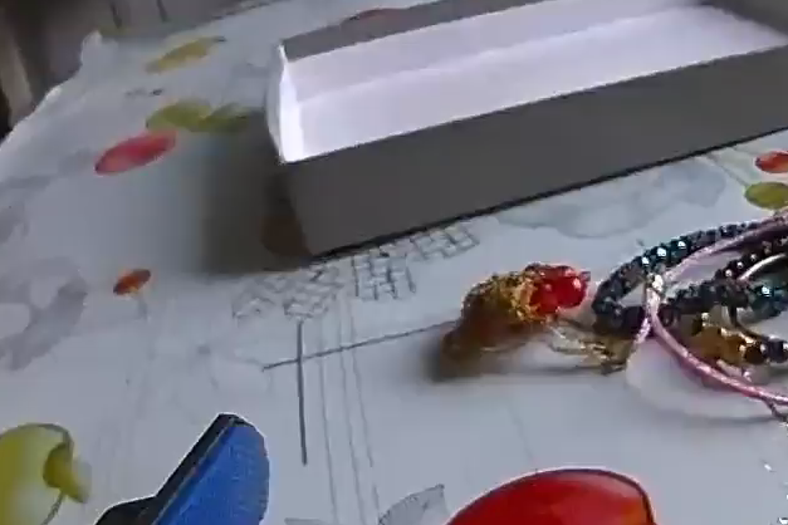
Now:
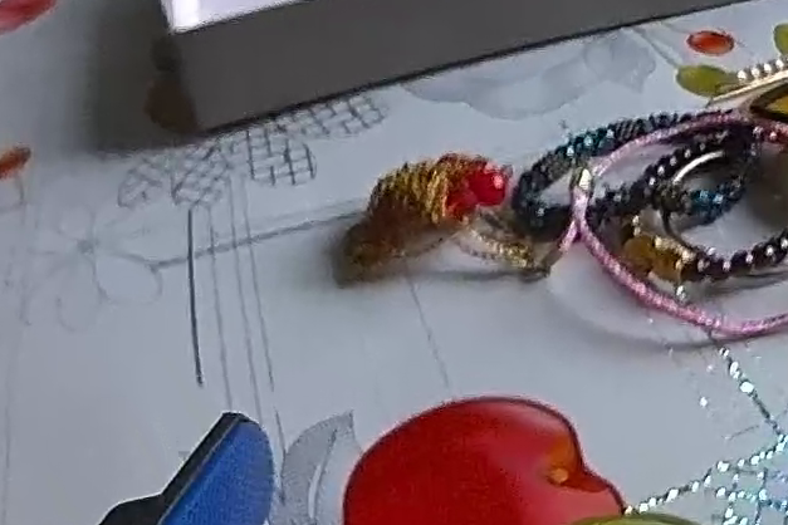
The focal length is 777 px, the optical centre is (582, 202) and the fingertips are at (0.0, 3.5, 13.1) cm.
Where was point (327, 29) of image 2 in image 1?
[423, 161]
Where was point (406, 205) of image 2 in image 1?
[495, 307]
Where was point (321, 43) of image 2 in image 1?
[417, 173]
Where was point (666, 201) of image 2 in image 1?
[733, 297]
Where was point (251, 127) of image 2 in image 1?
[357, 253]
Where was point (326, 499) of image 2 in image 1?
out of view
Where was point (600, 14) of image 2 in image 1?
[675, 142]
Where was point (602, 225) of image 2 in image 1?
[674, 321]
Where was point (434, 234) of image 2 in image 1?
[520, 334]
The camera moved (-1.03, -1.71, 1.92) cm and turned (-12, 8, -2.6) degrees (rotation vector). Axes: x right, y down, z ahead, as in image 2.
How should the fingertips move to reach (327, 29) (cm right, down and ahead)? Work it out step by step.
Same point in image 1: (423, 161)
Lens distortion: too large to triangulate
Estimated depth ≈ 22.5 cm
Right of the camera ≈ -7.8 cm
Down from the camera ≈ -5.3 cm
Offset = (right, down, depth) − fingertips = (-7.8, -5.3, 22.5) − (0.0, 3.5, 13.1) = (-7.8, -8.8, 9.4) cm
Would closing now pinch that exact spot? no
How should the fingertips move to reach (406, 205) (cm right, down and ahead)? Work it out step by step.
Same point in image 1: (495, 307)
Lens distortion: small
Without the rotation = (495, 307) rotated by (12, -8, 2.6) degrees = (382, 137)
Disparity in y = 137 − 205 = -68 px
Pixels from centre = 137 − 202 = -65 px
Depth = (focal length × move down − pixels from centre × move ahead) ÷ disparity = (777 × (-1.71) − (-65) × 1.92) ÷ (-68) = (-1328.67 − (-124.8)) ÷ (-68) = -1203.87 ÷ (-68) = 17.7 cm
Right of the camera = (x − centre x) × depth ÷ focal length = (406 − 582) × 17.7 ÷ 777 = -4.0 cm
Down from the camera = (y − centre y) × depth ÷ focal length = (205 − 202) × 17.7 ÷ 777 = 0.1 cm
Offset = (right, down, depth) − fingertips = (-4.0, 0.1, 17.7) − (0.0, 3.5, 13.1) = (-4.0, -3.4, 4.6) cm
Would closing now pinch that exact spot? no
